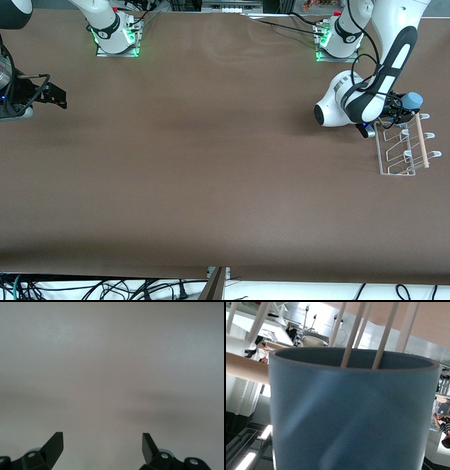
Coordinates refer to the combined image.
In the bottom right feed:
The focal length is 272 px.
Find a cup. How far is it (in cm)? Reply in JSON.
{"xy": [351, 436], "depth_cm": 10.0}
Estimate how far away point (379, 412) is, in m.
0.098
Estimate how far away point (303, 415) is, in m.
0.101
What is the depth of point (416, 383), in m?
0.103
